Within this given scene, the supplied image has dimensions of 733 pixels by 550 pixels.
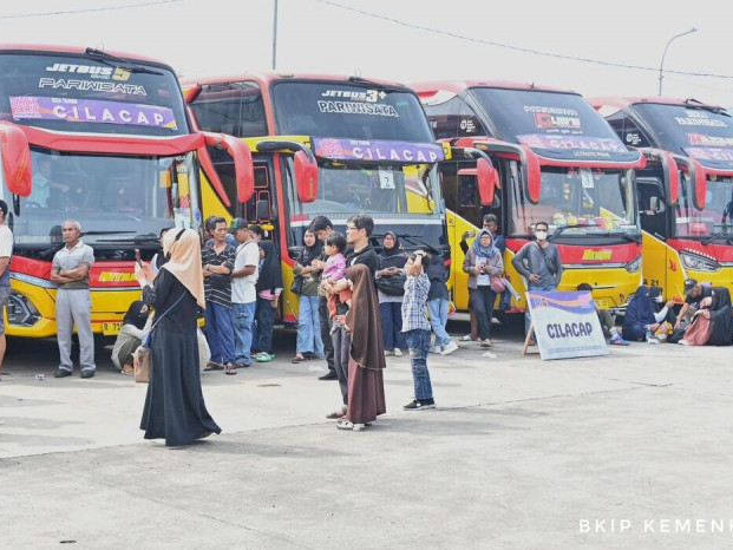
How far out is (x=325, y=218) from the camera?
14.4m

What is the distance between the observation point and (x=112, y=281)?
14.2 metres

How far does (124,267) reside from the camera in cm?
1423

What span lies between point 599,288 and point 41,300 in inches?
350

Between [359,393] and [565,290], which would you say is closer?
[359,393]

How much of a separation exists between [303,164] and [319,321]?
2.01 m

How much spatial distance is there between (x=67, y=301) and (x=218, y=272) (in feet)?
5.93

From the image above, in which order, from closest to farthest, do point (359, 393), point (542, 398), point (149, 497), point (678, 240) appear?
point (149, 497) → point (359, 393) → point (542, 398) → point (678, 240)

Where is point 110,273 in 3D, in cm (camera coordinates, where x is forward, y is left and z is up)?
(1414, 281, 2)

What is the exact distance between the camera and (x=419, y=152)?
17.4 metres

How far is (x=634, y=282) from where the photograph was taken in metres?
19.8

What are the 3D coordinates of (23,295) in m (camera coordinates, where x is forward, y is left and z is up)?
(13.79, 3.68, -0.22)

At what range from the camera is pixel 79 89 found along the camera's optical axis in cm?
1451

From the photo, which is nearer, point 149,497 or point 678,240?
point 149,497

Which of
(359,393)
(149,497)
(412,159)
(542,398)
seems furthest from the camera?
(412,159)

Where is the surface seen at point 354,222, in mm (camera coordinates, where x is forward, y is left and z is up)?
(11313, 103, 459)

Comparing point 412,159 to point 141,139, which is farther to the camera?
point 412,159

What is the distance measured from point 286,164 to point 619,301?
6179 millimetres

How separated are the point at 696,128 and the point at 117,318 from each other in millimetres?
12171

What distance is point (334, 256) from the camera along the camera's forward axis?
12.8 m

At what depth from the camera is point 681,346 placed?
18.5m

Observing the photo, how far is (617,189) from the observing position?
19947 mm

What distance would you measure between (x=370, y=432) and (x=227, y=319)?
440cm
